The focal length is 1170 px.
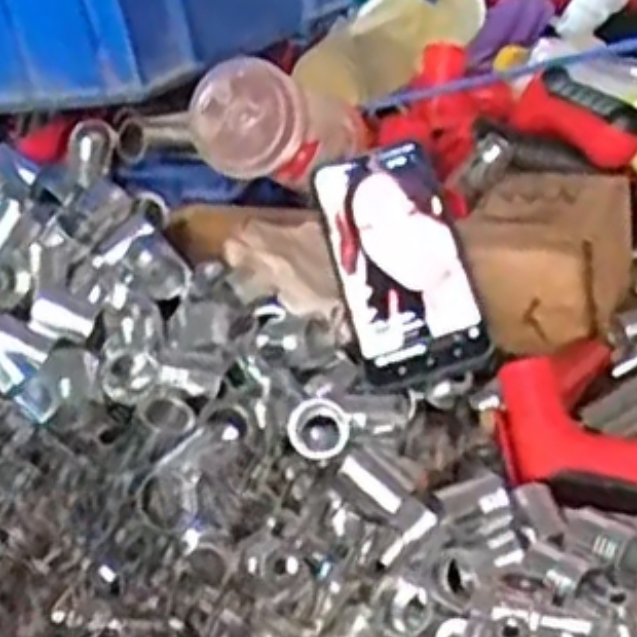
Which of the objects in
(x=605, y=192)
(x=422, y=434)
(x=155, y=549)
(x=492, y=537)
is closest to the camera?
(x=155, y=549)

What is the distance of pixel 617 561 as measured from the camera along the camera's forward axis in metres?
0.545

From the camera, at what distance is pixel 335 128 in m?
0.721

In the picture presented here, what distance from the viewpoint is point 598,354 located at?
689 mm

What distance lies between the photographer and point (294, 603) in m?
0.511

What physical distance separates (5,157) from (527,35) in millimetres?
393

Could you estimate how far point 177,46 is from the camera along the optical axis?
0.774 metres

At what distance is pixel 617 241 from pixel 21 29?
1.361ft

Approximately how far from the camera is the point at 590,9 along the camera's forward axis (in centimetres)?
90.3

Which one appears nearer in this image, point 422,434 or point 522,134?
point 422,434

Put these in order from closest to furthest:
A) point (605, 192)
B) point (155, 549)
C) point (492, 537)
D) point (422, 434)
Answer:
point (155, 549) < point (492, 537) < point (422, 434) < point (605, 192)

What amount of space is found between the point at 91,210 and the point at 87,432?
0.185m

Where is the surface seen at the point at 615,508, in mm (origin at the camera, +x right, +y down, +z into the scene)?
(151, 97, 587)

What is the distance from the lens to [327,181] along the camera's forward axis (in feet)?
2.332

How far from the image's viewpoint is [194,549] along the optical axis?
1.594 feet

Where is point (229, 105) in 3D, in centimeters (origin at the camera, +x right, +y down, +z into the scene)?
(-5.1, -12.2, 67.2)

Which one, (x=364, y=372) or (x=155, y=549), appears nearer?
(x=155, y=549)

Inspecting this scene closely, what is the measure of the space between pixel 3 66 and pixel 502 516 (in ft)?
1.509

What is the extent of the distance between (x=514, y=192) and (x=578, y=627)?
1.082 ft

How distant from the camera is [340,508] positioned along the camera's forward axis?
22.49 inches

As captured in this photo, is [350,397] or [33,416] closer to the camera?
[33,416]

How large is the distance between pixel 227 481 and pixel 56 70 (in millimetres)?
354

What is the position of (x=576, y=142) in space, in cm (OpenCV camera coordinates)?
(16.4, -11.2, 73.2)
